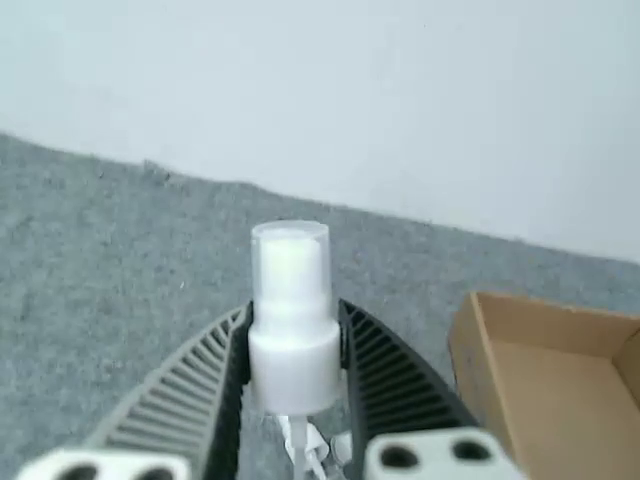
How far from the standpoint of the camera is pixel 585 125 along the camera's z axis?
41.9cm

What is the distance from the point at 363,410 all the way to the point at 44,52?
51.2 cm

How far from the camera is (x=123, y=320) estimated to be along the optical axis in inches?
12.98

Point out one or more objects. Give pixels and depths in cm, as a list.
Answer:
- pale wall (400, 100): 43.0 cm

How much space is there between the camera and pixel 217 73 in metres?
0.443

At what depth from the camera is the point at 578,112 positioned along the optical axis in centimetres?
41.1

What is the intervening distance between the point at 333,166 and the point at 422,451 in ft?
1.420

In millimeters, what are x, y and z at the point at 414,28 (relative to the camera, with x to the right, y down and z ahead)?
(80, -183, 384)

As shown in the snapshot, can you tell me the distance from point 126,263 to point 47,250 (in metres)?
0.060

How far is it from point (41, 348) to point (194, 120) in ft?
0.891

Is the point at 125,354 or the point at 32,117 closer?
the point at 125,354

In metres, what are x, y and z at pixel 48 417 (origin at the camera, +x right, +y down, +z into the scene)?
(-0.162, 0.103, 0.270)

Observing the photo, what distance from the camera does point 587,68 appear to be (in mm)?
384

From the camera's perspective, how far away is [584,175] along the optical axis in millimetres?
453

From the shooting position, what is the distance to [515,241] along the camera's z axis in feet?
1.709

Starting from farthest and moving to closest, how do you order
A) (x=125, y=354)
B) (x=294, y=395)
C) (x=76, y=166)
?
(x=76, y=166), (x=125, y=354), (x=294, y=395)

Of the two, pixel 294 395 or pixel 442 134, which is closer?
pixel 294 395

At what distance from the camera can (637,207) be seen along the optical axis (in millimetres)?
470
